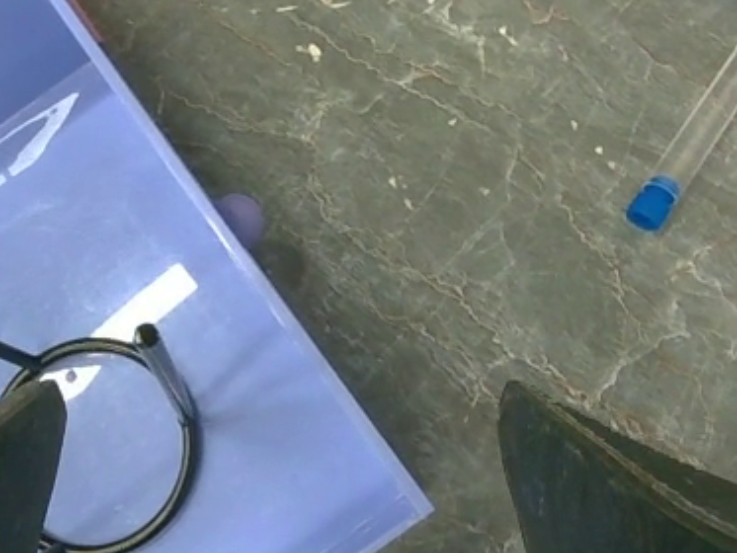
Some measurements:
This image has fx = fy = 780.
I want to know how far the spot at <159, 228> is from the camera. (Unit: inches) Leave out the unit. 11.7
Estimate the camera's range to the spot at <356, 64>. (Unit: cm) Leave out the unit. 31.2
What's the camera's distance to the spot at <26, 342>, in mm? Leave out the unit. 289
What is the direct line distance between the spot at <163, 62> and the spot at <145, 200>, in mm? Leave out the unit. 62
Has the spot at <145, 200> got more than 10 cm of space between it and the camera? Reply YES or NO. YES
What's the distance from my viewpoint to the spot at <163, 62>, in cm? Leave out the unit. 31.7
